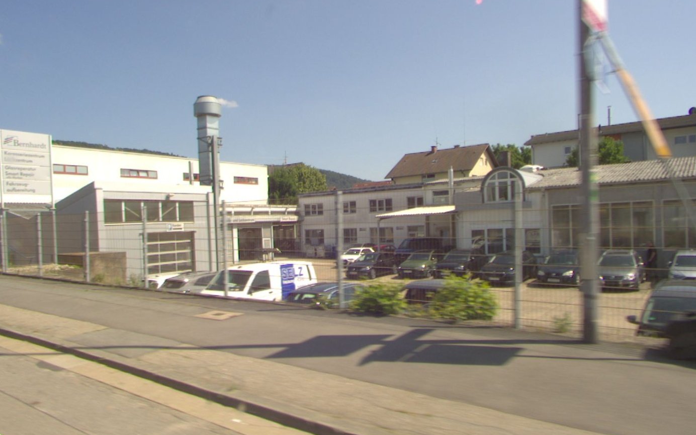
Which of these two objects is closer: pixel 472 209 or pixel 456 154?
pixel 472 209

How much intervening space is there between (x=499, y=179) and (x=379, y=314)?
86.4 ft

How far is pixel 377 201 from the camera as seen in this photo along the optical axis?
46.7m

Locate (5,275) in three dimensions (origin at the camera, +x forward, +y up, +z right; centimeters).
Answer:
(1315, -156, -959)

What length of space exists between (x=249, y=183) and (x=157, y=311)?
57.6 metres

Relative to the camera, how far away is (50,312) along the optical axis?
26.5 feet

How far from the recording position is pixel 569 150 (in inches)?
2475

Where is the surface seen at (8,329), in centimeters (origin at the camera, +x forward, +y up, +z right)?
(690, -159, -500)

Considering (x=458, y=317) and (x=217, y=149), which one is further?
(x=217, y=149)

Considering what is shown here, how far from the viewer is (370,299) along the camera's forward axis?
6928 millimetres

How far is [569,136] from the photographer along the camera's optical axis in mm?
62188

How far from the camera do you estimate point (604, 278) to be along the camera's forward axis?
532 centimetres

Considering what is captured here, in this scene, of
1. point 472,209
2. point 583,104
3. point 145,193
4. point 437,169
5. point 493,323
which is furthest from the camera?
point 437,169

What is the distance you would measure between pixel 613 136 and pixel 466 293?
61.3 metres

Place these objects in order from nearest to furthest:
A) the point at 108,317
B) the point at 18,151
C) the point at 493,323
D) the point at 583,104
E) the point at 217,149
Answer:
1. the point at 583,104
2. the point at 493,323
3. the point at 108,317
4. the point at 18,151
5. the point at 217,149

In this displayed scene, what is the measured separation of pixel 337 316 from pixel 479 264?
6.58 ft

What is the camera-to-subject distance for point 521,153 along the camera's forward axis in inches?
3095

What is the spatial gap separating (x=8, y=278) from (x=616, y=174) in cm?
3023

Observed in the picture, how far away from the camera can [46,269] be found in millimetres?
15537

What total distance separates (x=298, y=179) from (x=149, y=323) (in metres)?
73.0

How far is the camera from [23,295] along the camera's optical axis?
9647mm

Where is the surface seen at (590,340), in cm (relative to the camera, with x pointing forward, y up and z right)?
(1283, -299, 608)

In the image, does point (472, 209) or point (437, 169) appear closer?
point (472, 209)
